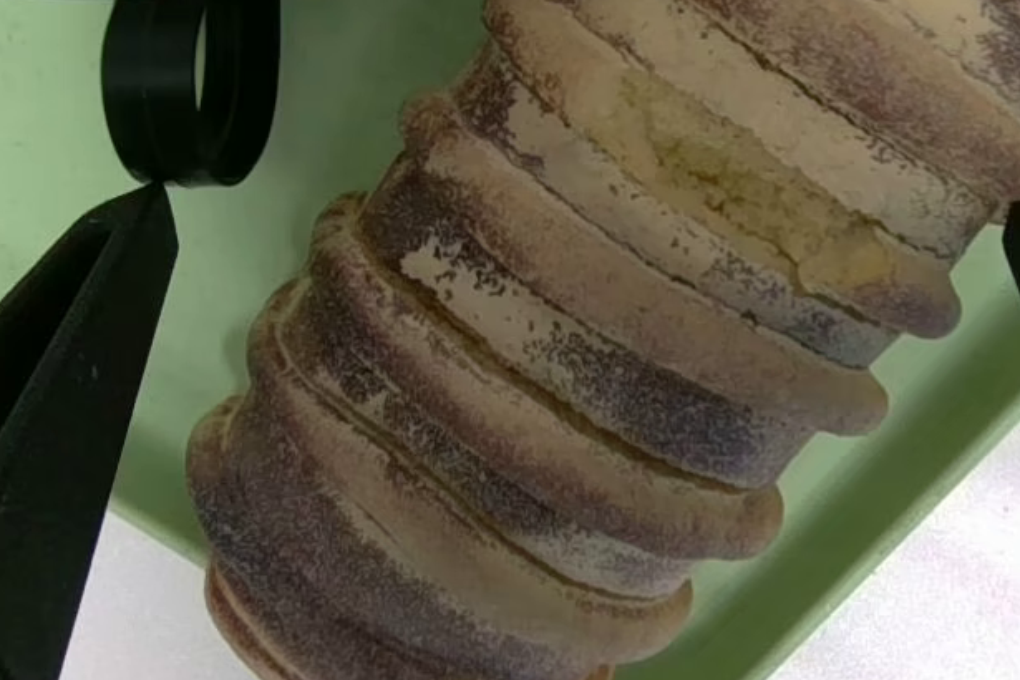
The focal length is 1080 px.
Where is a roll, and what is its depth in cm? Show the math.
Position in the image: (684, 208)
Edge pixels: (483, 37), (880, 356)
Apparent size = √((880 − 483)² + (356 − 37)²) = 509 px
Physical size ≈ 5.7 cm
Depth = focal length × physical size / apparent size = 1080 × 5.7 / 509 = 12.1 cm
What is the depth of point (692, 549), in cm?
12.6
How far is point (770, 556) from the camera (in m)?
0.169
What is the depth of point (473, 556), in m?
0.123
